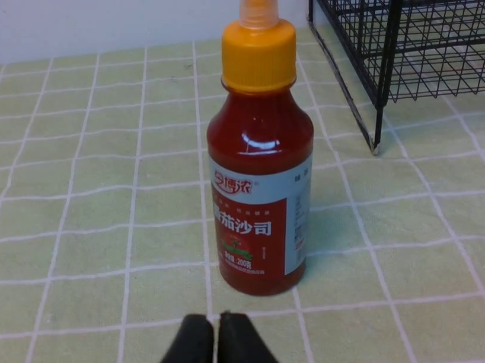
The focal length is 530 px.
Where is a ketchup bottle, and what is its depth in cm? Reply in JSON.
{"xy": [260, 134], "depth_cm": 23.3}
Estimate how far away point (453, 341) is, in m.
0.26
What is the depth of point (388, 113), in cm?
41.5
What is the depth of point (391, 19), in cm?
31.1
